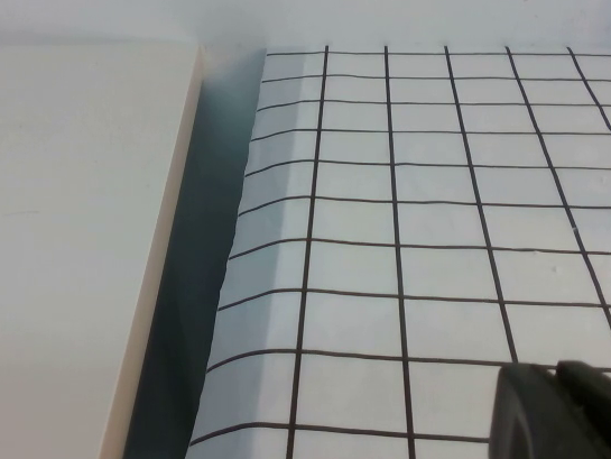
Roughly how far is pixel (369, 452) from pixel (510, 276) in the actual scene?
Roughly 14.8 centimeters in a straight line.

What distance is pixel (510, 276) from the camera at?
Roughly 40.3 centimeters.

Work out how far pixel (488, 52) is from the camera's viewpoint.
It's roughly 61.5 centimeters from the lens.

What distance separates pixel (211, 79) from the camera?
62.7 centimeters or so.

